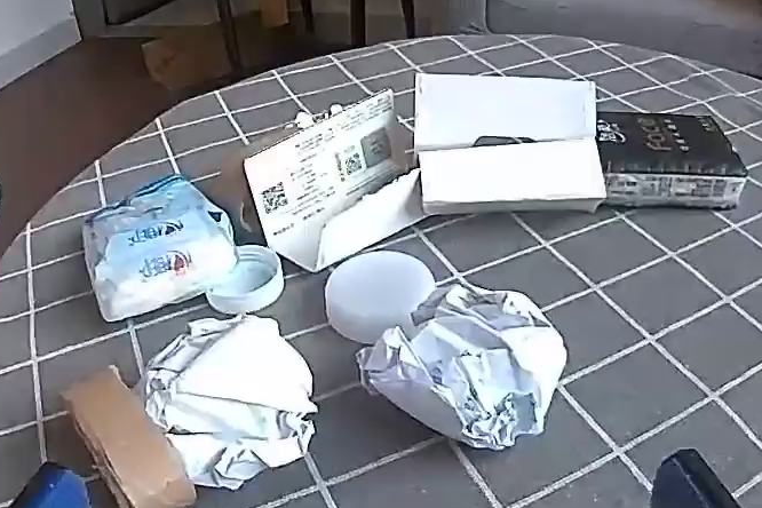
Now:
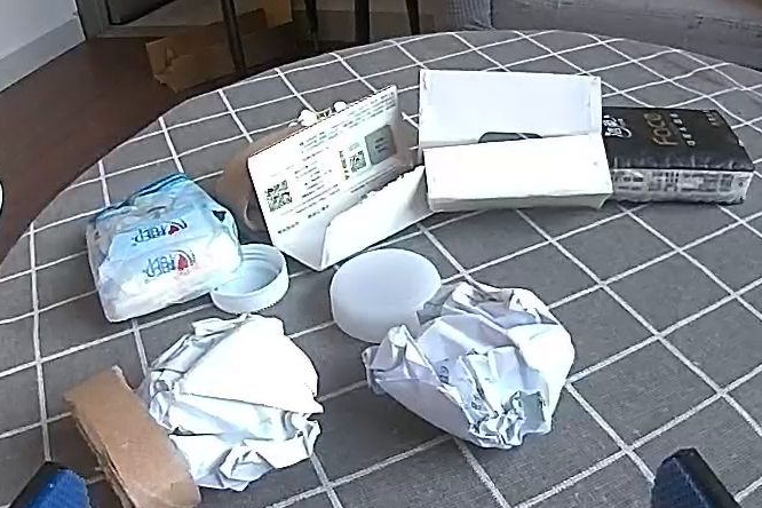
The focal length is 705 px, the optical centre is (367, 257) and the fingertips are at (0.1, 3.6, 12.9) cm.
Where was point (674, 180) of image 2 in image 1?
[668, 184]
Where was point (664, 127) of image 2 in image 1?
[658, 132]
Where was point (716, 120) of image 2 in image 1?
[711, 126]
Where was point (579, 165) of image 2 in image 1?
[573, 169]
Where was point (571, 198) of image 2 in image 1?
[565, 202]
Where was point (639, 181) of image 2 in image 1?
[632, 185]
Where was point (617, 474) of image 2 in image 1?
[608, 475]
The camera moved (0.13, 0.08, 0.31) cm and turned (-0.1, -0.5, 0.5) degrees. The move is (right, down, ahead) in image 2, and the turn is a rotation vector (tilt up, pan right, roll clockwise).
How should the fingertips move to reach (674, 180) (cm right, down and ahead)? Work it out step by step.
Match in image 1: (668, 184)
Lens distortion: too large to triangulate
Depth ≈ 27.5 cm
Right of the camera ≈ 12.9 cm
Down from the camera ≈ -3.3 cm
From the fingertips = (right, down, depth) − fingertips = (12.9, -3.3, 27.5) − (0.1, 3.6, 12.9) = (12.8, -6.9, 14.6) cm
Between the fingers? no
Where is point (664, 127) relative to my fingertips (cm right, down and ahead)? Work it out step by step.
Match in image 1: (658, 132)
Lens distortion: too large to triangulate
Depth ≈ 29.0 cm
Right of the camera ≈ 13.2 cm
Down from the camera ≈ -5.8 cm
From the fingertips = (right, down, depth) − fingertips = (13.2, -5.8, 29.0) − (0.1, 3.6, 12.9) = (13.1, -9.4, 16.1) cm
Between the fingers? no
